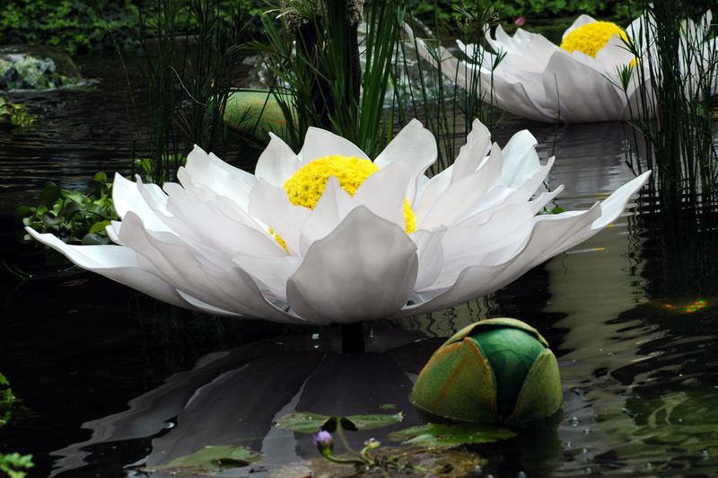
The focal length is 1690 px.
Judging by the image, how wide do you think the yellow stamen cluster at x=319, y=176 is, in feet? Number only.
1.1
How long do you think the floating leaf at x=450, y=435 is, in feet? Number only.
0.9
What would the white fabric petal at x=532, y=249 measure tip to tip, in feet? Number only.
2.3
Which is farther away in this picture, the yellow stamen cluster at x=319, y=176 or the floating leaf at x=450, y=435?
yellow stamen cluster
